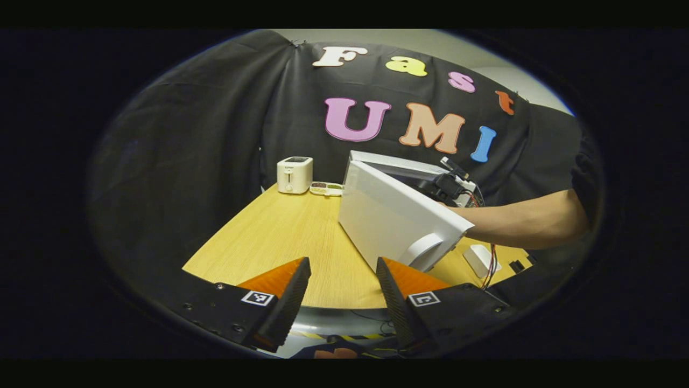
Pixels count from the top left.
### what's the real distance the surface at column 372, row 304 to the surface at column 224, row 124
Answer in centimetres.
81.0 cm or so.

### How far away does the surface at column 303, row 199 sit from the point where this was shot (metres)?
It's about 0.679 m away.

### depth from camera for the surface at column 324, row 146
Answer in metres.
The depth is 0.808 m.

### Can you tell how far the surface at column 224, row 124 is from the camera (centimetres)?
Somewhere near 50.1 cm.

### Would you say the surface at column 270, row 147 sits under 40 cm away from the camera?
no

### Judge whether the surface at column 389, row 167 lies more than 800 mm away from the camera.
no

